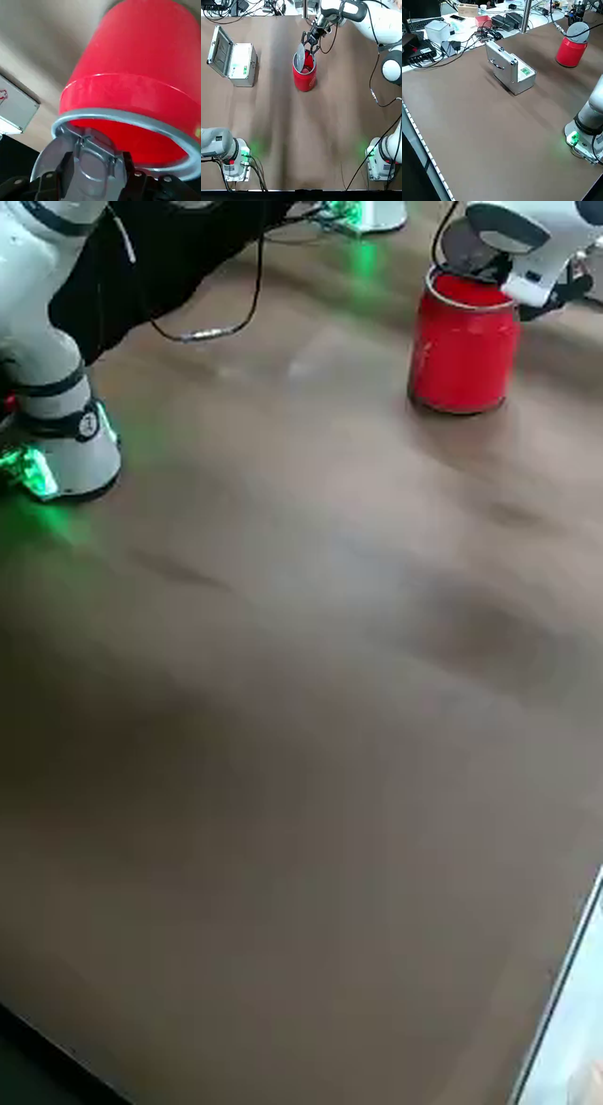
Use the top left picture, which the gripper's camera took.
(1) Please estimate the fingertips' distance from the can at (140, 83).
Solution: About 8.2 centimeters.
